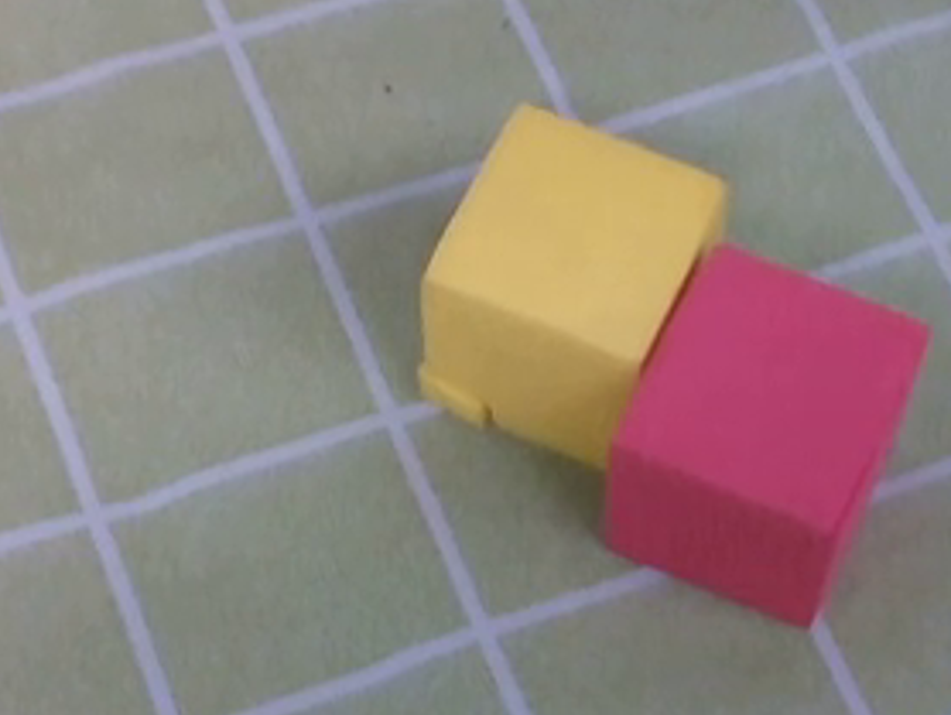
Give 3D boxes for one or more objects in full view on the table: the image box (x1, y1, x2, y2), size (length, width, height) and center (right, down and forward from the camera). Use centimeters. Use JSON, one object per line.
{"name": "yellow block", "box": [421, 106, 729, 469], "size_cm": [3.7, 3.7, 3.8], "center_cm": [1.6, -0.7, 33.3]}

